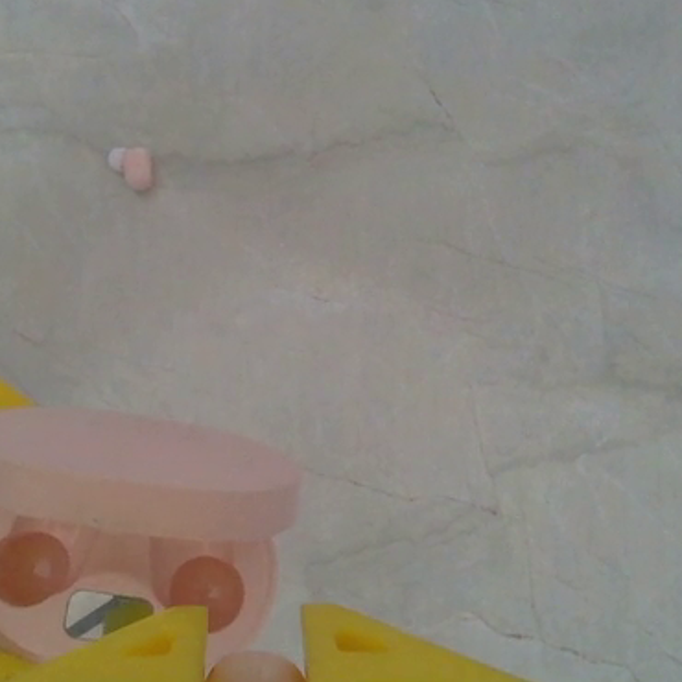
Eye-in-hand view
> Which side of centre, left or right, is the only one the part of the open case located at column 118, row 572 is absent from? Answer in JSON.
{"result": "right"}
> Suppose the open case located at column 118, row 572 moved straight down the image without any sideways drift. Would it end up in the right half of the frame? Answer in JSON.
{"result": "no"}
